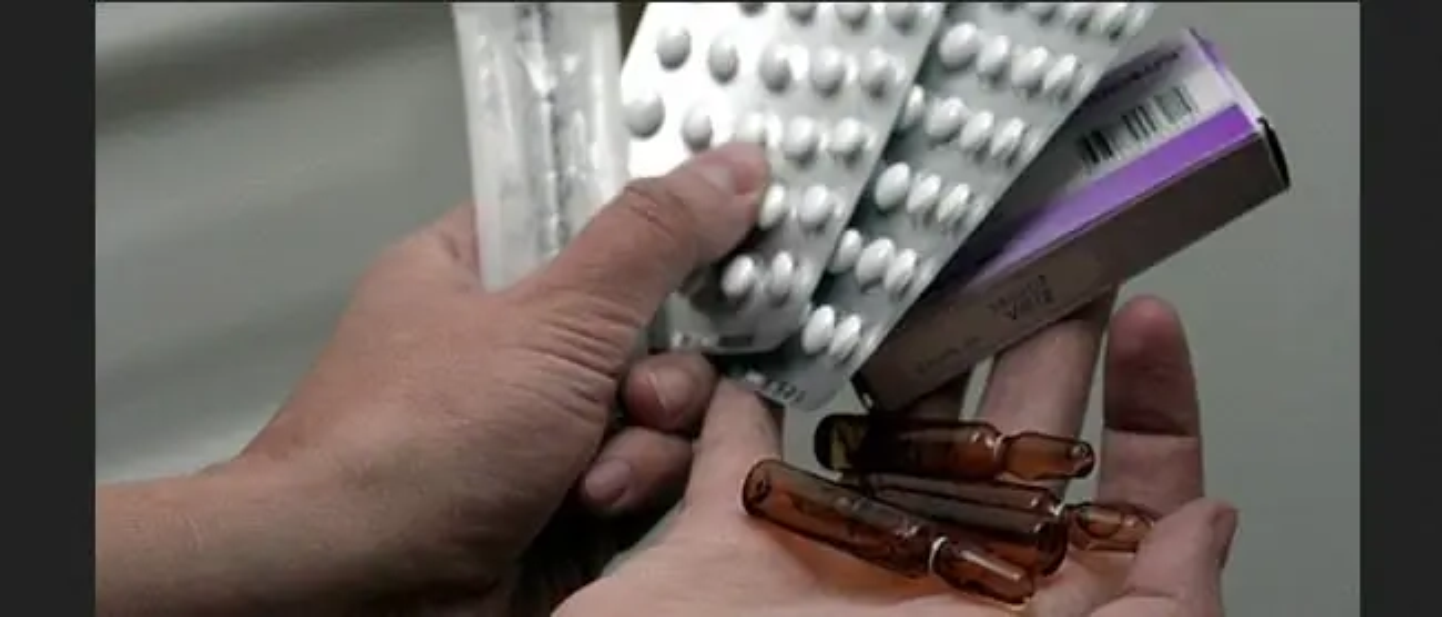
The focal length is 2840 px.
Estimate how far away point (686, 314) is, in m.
0.65
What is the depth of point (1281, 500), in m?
0.68
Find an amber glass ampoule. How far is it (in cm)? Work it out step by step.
Location: (877, 531)
Endpoints: (746, 480), (1030, 591)
Apparent span = sqrt((1030 - 746)^2 + (591 - 480)^2) = 305 px
True span: about 6.6 cm
Distance = focal length * true span / apparent span = 2840 * 6.6 / 305 = 61.5 cm
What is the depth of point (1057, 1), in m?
0.66
